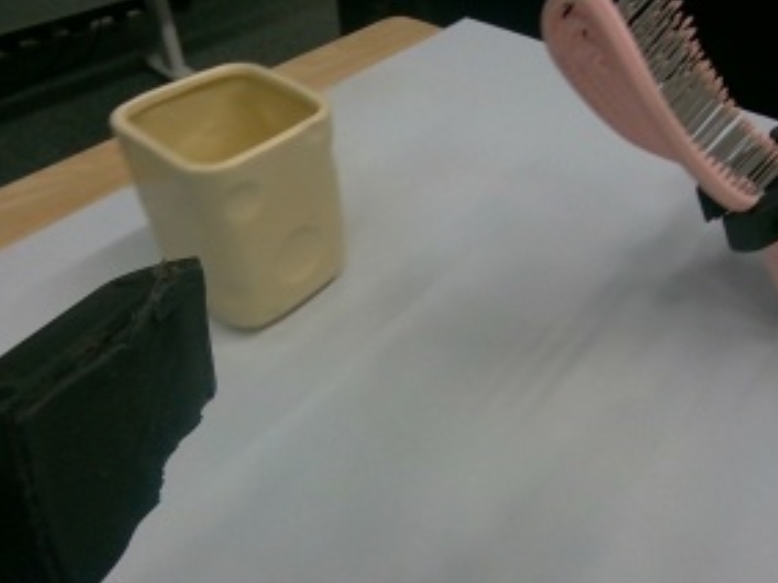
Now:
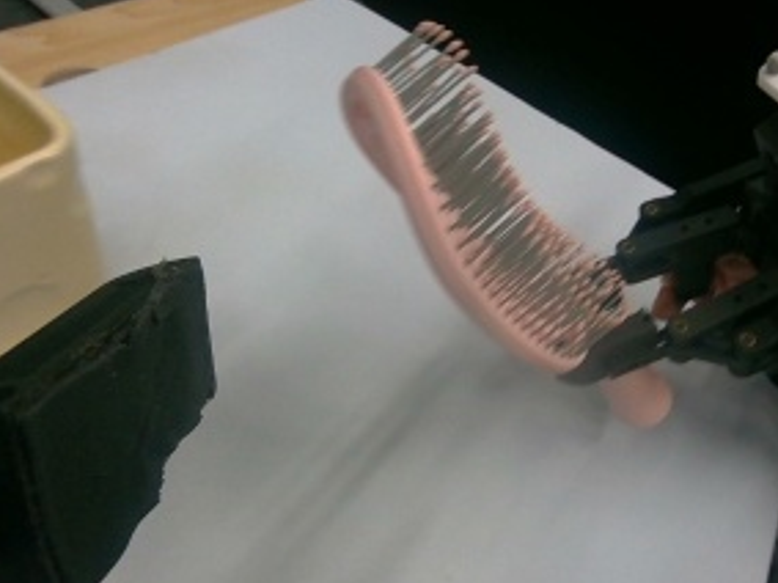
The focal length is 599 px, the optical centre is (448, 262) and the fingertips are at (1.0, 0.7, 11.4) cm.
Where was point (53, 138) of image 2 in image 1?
[318, 109]
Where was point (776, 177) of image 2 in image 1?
out of view
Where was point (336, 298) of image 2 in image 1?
[518, 242]
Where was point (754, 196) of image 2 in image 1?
out of view
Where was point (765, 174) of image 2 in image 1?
out of view
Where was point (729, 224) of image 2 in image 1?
out of view
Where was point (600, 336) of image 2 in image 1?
[772, 183]
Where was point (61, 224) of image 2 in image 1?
[323, 176]
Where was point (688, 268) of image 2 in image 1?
out of view
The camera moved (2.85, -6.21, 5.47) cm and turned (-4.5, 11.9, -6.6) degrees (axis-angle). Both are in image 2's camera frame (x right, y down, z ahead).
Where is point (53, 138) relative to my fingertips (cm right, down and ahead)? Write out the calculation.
Match in image 1: (318, 109)
Lens distortion: small
With the camera's turn undone = (318, 109) rotated by (4.5, -11.9, 6.6) degrees = (198, 22)
Shift in x = 198 - 53 = 145 px
Pixels from centre = 198 - 448 = -250 px
Depth = (focal length · move right - pixels from centre · move ahead) / shift = (599 · 2.85 - (-250) · 5.47) / 145 = (1707.15 - (-1367.5)) / 145 = 3074.65 / 145 = 21.2 cm
Right of the camera = (x - centre x) · depth / focal length = (53 - 448) · 21.2 / 599 = -14.0 cm
Down from the camera = (y - centre y) · depth / focal length = (138 - 262) · 21.2 / 599 = -4.4 cm
Offset = (right, down, depth) - fingertips = (-14.0, -4.4, 21.2) - (1.0, 0.7, 11.4) = (-15.0, -5.1, 9.8) cm
Between the fingers? no
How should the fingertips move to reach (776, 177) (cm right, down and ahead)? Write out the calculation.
Match in image 1: out of view, so can't triangulate
Depth ≈ 22.3 cm
Right of the camera = (x - centre x) · depth / focal length = (776 - 448) · 22.3 / 599 = 12.2 cm
Down from the camera = (y - centre y) · depth / focal length = (177 - 262) · 22.3 / 599 = -3.2 cm
Offset = (right, down, depth) - fingertips = (12.2, -3.2, 22.3) - (1.0, 0.7, 11.4) = (11.2, -3.9, 10.9) cm
Between the fingers? no
